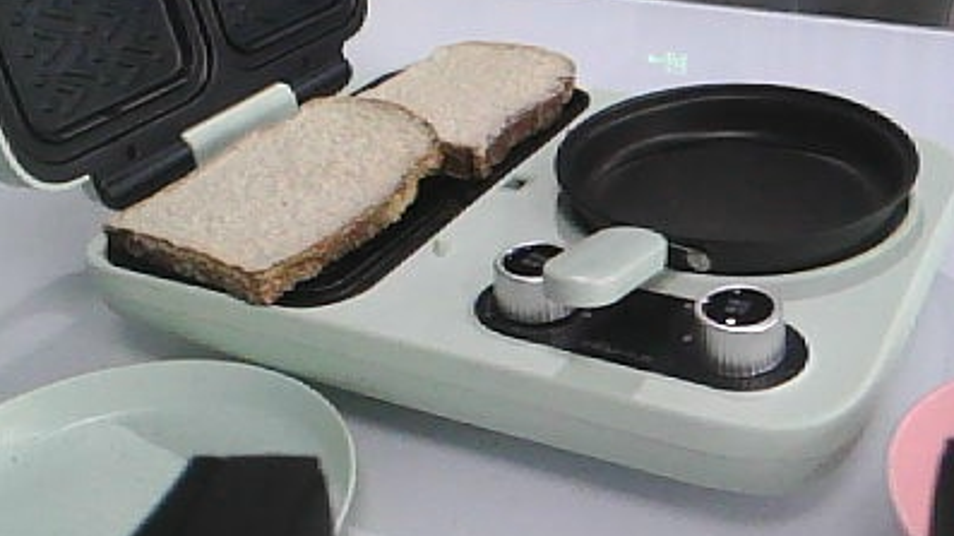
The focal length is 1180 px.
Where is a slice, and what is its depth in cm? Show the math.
Pixel: (313, 183)
Edge pixels: (174, 270), (420, 121)
Apparent size = √((420 - 174)² + (270 - 121)²) = 288 px
Actual size ≈ 13.3 cm
Distance = focal length · actual size / apparent size = 1180 · 13.3 / 288 = 54.5 cm
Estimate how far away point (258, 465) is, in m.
0.10
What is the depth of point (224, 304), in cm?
48.6
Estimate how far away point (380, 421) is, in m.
0.50
